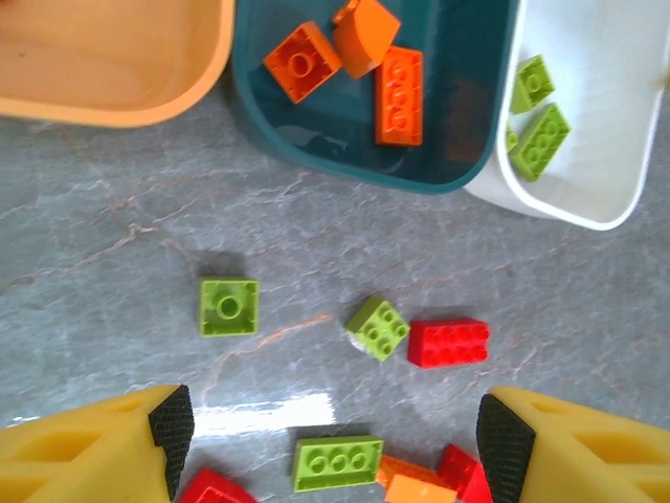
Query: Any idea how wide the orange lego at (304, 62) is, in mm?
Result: It's about 39 mm across.
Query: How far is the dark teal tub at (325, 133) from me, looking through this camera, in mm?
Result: 272 mm or so.
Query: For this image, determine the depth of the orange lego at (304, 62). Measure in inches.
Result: It's roughly 9.5 in from the lens.
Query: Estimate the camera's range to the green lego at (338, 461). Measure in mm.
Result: Approximately 289 mm.
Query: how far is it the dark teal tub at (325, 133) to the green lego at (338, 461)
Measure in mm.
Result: Best guess: 227 mm.
